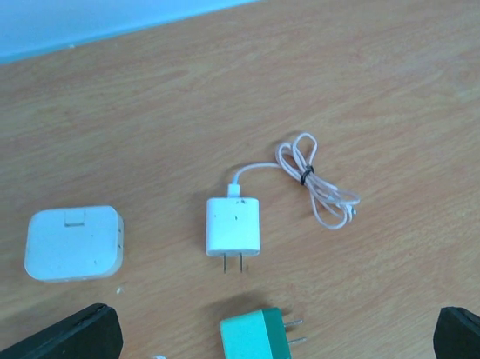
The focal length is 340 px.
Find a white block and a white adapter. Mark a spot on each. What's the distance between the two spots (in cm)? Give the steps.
White block: at (73, 243), depth ≈ 25.5 cm
White adapter: at (233, 226), depth ≈ 26.4 cm
Offset in the image plane ≈ 12.0 cm
Depth offset = 26.4 - 25.5 = 0.9 cm
Distance = sqrt(offset in the image plane^2 + depth offset^2) = sqrt(12.0^2 + 0.9^2) = 12.0 cm
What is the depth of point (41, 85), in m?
0.317
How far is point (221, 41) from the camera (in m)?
0.360
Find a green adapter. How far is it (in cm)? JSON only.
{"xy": [251, 344], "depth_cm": 23.7}
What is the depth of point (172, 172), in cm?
30.2
